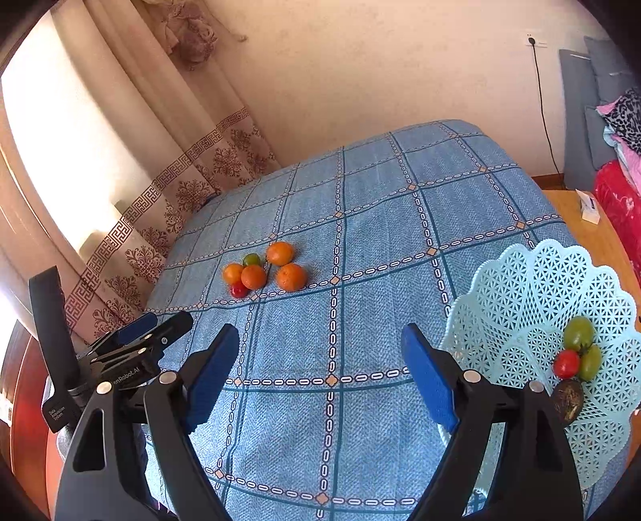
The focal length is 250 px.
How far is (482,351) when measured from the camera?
0.161 meters

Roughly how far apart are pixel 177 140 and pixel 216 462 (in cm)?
87.0

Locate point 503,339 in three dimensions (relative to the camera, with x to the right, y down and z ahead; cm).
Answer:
(16.4, 6.7, 16.4)

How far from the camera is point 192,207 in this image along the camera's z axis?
778mm

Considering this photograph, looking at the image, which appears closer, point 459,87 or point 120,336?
point 120,336

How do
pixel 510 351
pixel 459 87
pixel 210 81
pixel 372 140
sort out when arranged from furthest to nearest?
pixel 210 81 > pixel 459 87 > pixel 372 140 > pixel 510 351

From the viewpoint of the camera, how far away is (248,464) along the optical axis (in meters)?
0.191

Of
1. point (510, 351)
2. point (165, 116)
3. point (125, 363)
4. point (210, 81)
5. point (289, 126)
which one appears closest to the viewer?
point (125, 363)

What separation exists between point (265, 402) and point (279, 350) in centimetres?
6.6

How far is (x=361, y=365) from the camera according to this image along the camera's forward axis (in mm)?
230

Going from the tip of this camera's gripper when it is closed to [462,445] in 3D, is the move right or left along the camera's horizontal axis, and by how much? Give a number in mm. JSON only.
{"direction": "right", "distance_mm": 38}

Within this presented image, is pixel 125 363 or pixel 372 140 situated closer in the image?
pixel 125 363

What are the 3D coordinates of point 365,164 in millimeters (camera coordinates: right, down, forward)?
(97, -199, 464)

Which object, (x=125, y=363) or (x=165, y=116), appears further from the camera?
(x=165, y=116)

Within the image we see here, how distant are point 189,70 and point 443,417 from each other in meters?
1.253

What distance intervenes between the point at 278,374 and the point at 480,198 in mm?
345

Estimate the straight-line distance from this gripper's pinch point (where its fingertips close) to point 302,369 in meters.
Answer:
0.151

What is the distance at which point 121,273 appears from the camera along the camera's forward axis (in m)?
0.526

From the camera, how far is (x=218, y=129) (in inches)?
30.64

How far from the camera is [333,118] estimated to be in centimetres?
103.6

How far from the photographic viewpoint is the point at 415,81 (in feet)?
2.678

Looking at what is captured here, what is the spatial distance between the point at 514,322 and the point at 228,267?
1.284 feet

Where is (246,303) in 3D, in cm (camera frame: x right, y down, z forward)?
(-10.8, 6.2, 35.7)

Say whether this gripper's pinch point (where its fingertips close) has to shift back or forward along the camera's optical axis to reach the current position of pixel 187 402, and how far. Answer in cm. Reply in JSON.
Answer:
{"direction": "back", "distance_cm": 6.4}

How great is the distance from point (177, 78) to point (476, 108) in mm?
1286

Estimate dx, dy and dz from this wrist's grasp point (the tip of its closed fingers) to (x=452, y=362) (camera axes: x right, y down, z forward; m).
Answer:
(0.052, 0.003, -0.048)

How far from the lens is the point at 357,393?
21.2 cm
